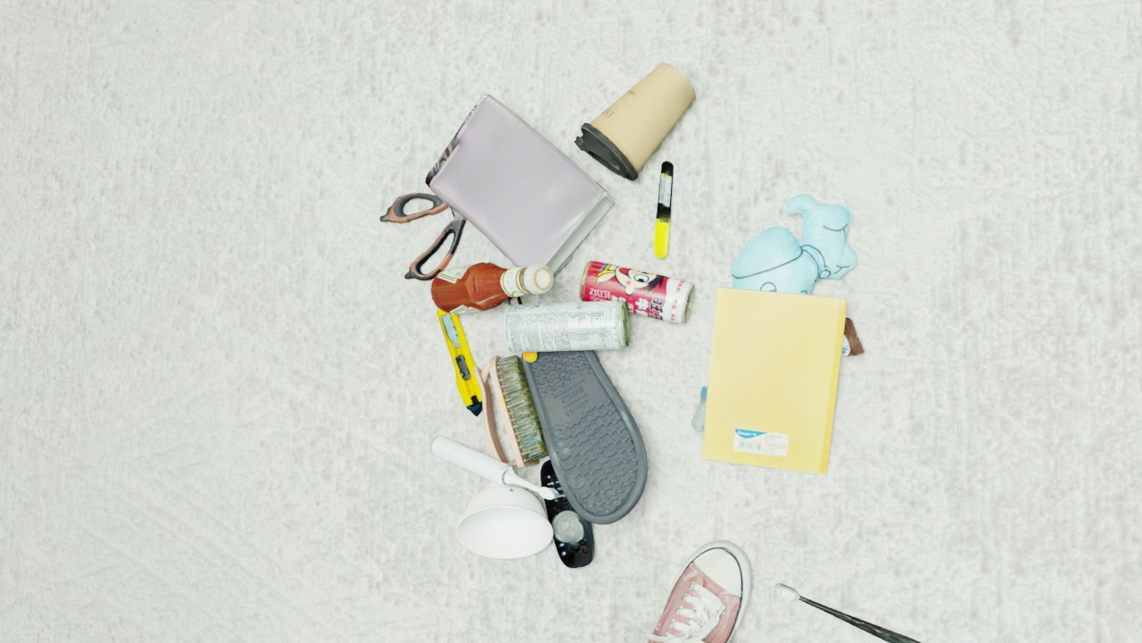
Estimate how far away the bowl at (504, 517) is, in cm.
101.3
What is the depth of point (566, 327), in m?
0.947
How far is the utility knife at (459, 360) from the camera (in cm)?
108.1
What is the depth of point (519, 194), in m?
0.971
